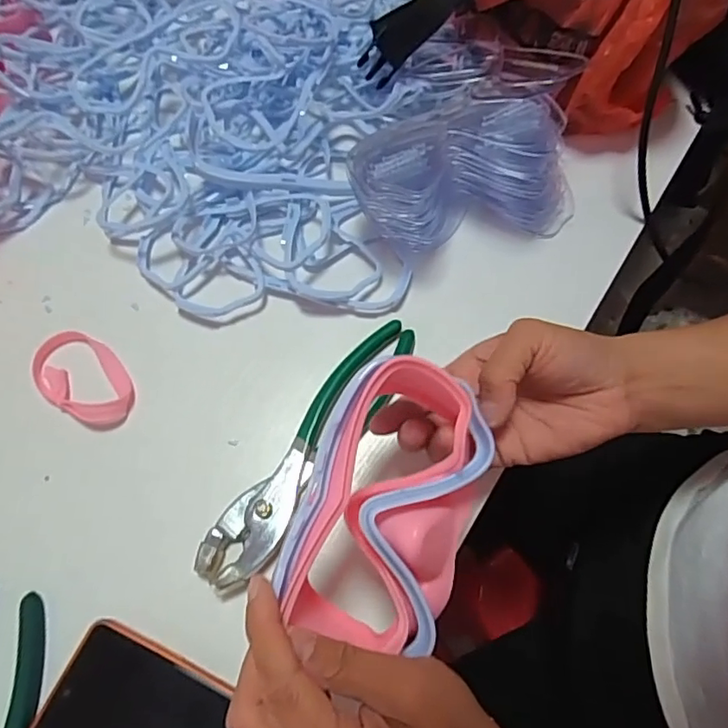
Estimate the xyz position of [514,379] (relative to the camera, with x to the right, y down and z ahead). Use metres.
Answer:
(0.077, 0.008, 0.288)

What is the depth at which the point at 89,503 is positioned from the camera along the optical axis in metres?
0.357

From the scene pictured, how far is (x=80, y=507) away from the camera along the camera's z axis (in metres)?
0.355

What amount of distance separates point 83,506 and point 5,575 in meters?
0.055

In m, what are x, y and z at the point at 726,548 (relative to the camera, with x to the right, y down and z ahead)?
(0.241, 0.123, 0.372)

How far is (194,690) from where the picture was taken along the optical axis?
0.991ft

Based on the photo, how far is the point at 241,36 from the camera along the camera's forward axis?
47.2 centimetres

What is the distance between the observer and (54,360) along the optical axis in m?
0.389

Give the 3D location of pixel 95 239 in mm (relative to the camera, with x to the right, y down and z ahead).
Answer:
(-212, -98, 442)

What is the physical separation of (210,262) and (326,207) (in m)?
0.099

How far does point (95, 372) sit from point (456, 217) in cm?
28.5

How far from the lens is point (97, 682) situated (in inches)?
11.81

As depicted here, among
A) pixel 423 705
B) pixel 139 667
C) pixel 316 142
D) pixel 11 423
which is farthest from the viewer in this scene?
pixel 316 142

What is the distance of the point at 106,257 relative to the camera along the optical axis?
1.432ft

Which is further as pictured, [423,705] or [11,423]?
[11,423]

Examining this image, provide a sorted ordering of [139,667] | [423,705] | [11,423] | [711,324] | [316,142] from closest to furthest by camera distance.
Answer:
[423,705] → [139,667] → [711,324] → [11,423] → [316,142]

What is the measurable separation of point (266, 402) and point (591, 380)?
20.4 cm

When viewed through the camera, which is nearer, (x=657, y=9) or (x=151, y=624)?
(x=151, y=624)

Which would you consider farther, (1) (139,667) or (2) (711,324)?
(2) (711,324)

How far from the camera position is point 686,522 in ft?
1.283

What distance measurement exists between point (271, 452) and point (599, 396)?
0.655ft

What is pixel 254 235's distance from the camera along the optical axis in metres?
0.430

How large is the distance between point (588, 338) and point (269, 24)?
0.379 meters
